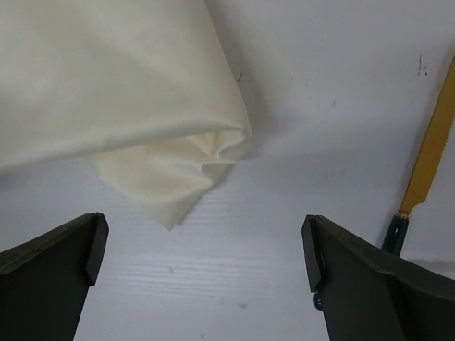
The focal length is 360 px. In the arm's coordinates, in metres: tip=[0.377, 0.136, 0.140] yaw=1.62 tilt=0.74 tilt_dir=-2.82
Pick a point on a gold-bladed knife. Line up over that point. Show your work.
Gold-bladed knife: pixel (436, 133)
Where the gripper would land: (250, 177)
Offset right in the image ≈ 0.120 m
Offset up in the image ≈ 0.034 m
Image right, in the arm's axes = (cos(yaw), sin(yaw)) = (cos(1.62), sin(1.62)) = (-0.049, 0.999)
Image up, in the arm's axes = (-sin(yaw), cos(yaw)) = (-0.999, -0.049)
Move = offset right × image right + offset up × image up = 0.120 × (-0.049, 0.999) + 0.034 × (-0.999, -0.049) = (-0.040, 0.118) m
Target = tip + move = (0.377, 0.136) + (-0.040, 0.118) = (0.337, 0.254) m
Distance to move = √((-0.040)² + 0.118²) = 0.125 m
Already lined up (within 0.02 m)? 0.125 ≥ 0.02, so no
